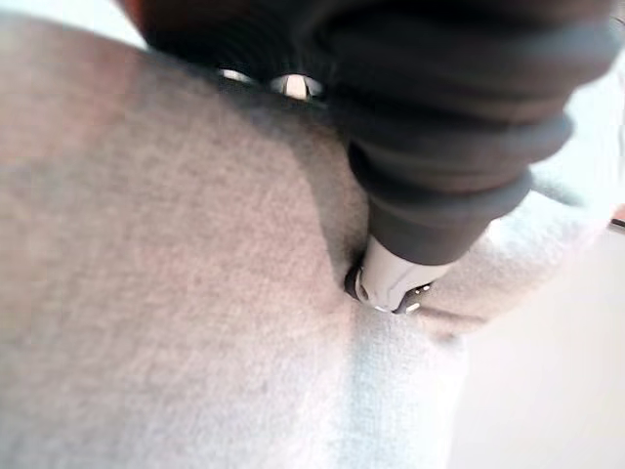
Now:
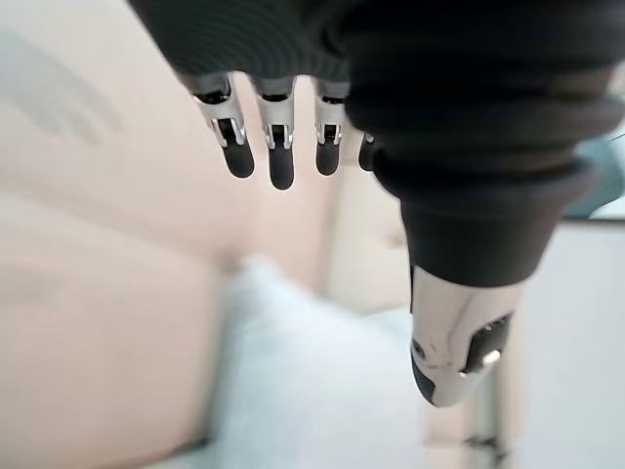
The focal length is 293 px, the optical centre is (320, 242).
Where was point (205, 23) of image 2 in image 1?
on the gripper
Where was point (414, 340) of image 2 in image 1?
on the gripper
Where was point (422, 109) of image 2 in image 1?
on the gripper
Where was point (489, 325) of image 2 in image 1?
on the gripper
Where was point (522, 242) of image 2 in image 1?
on the gripper
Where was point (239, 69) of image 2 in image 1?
on the gripper
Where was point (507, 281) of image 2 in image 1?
on the gripper
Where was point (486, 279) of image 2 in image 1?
on the gripper
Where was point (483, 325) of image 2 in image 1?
on the gripper
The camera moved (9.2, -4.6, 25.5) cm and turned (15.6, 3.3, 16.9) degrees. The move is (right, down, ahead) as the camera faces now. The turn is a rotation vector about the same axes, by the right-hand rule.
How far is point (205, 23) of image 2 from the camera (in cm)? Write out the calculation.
Same point in image 1: it moves with the camera, so can't triangulate
Depth by eye ≈ 6.1 cm
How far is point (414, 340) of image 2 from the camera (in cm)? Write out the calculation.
Same point in image 1: it moves with the camera, so can't triangulate
Depth by eye ≈ 8.9 cm
